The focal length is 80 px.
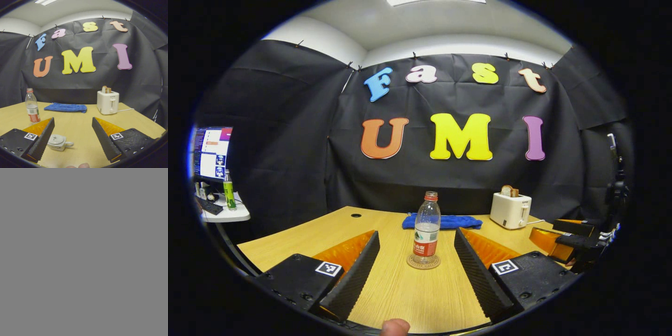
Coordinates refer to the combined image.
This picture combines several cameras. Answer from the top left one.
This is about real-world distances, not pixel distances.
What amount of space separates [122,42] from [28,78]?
50.36 inches

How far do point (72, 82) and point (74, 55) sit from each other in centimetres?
33.1

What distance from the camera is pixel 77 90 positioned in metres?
0.714

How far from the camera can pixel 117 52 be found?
601 millimetres

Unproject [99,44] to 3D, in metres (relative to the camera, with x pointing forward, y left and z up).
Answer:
(0.680, -0.178, 0.473)

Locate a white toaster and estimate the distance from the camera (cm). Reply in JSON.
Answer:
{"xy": [108, 102], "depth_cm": 44.7}

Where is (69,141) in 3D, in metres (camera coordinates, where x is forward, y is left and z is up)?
(0.201, 0.046, -0.251)

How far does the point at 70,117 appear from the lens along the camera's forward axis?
42.5 cm

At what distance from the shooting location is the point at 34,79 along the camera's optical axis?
2.668 feet

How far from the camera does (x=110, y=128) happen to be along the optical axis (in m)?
0.091

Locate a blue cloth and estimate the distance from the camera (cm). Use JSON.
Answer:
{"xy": [65, 107], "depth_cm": 56.3}

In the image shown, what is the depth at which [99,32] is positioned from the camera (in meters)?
0.687

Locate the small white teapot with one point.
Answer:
[58,142]

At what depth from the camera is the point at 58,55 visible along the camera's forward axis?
79.3 centimetres

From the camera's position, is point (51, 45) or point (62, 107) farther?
point (51, 45)

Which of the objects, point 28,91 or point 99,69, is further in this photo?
point 99,69

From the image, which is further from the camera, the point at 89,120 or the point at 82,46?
the point at 82,46

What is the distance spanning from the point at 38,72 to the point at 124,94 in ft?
3.424

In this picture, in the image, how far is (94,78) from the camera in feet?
2.250

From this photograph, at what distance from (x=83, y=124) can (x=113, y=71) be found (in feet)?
1.783
